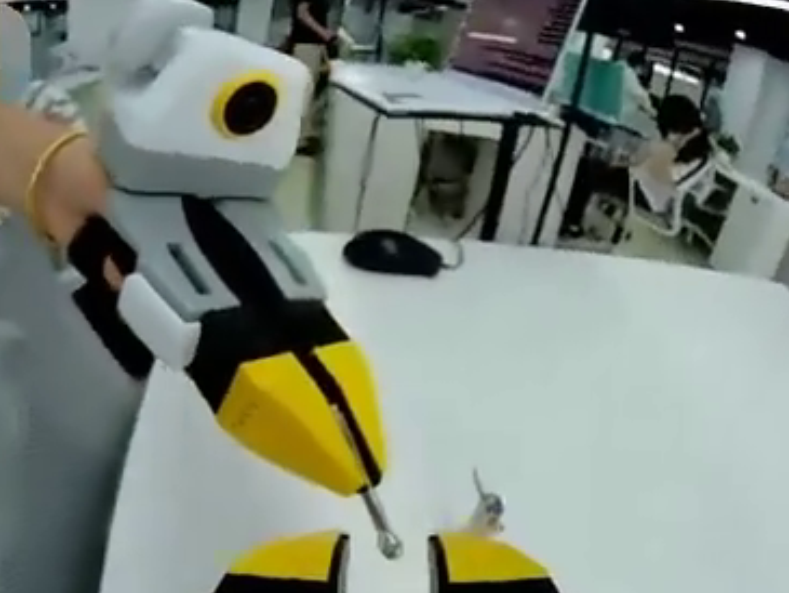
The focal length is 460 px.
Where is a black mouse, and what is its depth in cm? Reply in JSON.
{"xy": [375, 249], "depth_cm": 48.9}
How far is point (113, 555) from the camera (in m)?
0.209
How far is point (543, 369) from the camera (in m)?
0.396
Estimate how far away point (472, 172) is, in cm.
239.8
